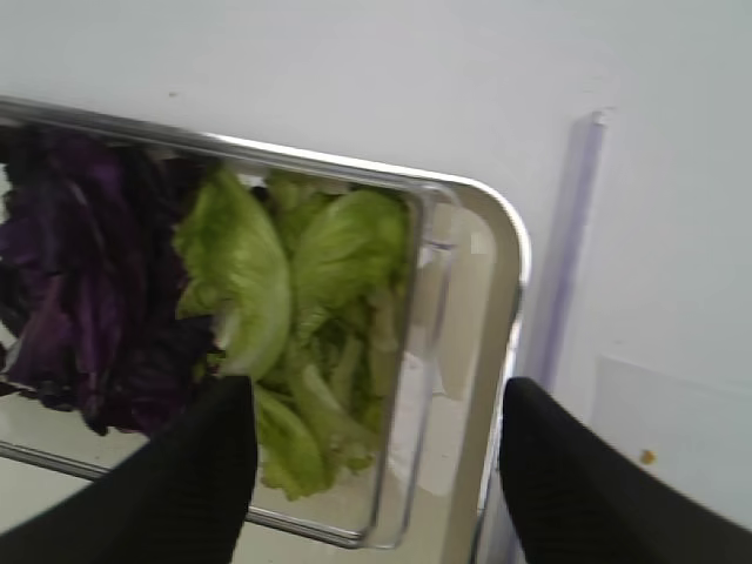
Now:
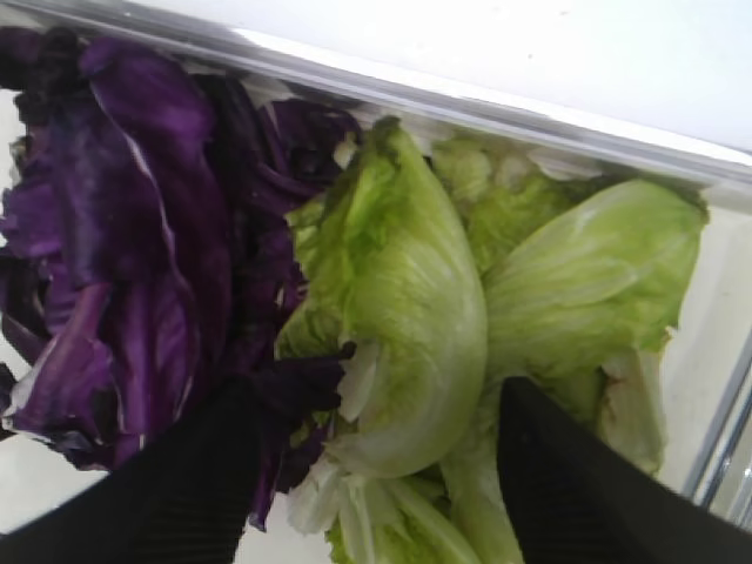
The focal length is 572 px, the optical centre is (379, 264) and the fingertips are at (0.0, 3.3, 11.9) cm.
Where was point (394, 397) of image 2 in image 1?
[245, 329]
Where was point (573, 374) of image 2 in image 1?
[347, 305]
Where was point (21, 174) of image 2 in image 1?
[10, 214]
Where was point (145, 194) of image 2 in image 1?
[84, 217]
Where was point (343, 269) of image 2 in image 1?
[198, 247]
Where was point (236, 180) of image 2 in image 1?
[144, 209]
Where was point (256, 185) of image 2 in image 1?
[158, 211]
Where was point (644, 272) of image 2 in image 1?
[367, 238]
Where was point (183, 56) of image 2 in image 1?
[105, 137]
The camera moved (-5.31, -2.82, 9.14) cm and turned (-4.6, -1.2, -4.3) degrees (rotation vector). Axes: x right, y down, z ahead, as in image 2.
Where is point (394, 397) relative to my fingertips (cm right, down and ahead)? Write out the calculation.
In image 1: (245, 329)
Lens distortion: small
Corrected for the turn = (245, 329) rotated by (4.6, 1.2, 4.3) degrees = (255, 273)
Shift in x = 255 - 394 = -139 px
Pixels from centre = 255 - 379 = -124 px
Depth = (focal length × move right - pixels from centre × move ahead) / shift = (572 × (-5.31) - (-124) × 9.14) / (-139) = (-3037.32 - (-1133.36)) / (-139) = -1903.96 / (-139) = 13.7 cm
Right of the camera = (x - centre x) × depth / focal length = (394 - 379) × 13.7 / 572 = 0.4 cm
Down from the camera = (y - centre y) × depth / focal length = (397 - 264) × 13.7 / 572 = 3.2 cm
Offset = (right, down, depth) - fingertips = (0.4, 3.2, 13.7) - (0.0, 3.3, 11.9) = (0.4, -0.1, 1.8) cm
Is that point where the fingertips would close? no
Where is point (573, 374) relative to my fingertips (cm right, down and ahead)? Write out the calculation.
In image 1: (347, 305)
Lens distortion: small
Corrected for the turn = (347, 305) rotated by (4.6, 1.2, 4.3) degrees = (358, 257)
Shift in x = 358 - 573 = -215 px
Pixels from centre = 358 - 379 = -21 px
Depth = (focal length × move right - pixels from centre × move ahead) / shift = (572 × (-5.31) - (-21) × 9.14) / (-215) = (-3037.32 - (-191.94)) / (-215) = -2845.38 / (-215) = 13.2 cm
Right of the camera = (x - centre x) × depth / focal length = (573 - 379) × 13.2 / 572 = 4.5 cm
Down from the camera = (y - centre y) × depth / focal length = (374 - 264) × 13.2 / 572 = 2.5 cm
Offset = (right, down, depth) - fingertips = (4.5, 2.5, 13.2) - (0.0, 3.3, 11.9) = (4.5, -0.8, 1.3) cm
Is that point where the fingertips would close? no
